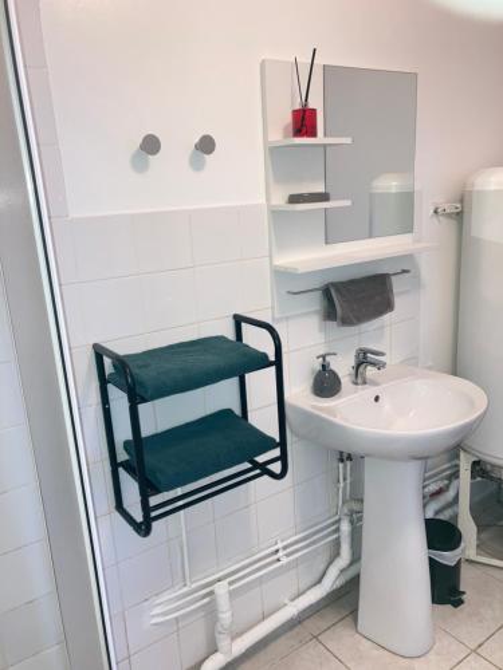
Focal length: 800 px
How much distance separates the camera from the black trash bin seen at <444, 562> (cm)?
249.4 centimeters.
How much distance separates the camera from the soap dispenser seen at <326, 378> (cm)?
232.2 centimeters.
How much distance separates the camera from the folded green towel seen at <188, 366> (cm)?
187.2 centimeters.
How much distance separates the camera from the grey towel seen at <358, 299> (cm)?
236.3 centimeters.
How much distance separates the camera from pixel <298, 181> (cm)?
223.7 centimeters.
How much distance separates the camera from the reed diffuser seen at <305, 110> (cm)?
211.9 centimeters.
